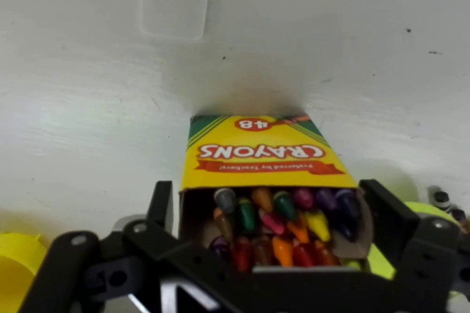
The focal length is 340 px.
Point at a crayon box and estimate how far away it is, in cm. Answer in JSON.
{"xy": [258, 156], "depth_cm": 16.3}
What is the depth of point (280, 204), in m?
0.137
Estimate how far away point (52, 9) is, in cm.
18.9
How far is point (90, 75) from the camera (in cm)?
20.5
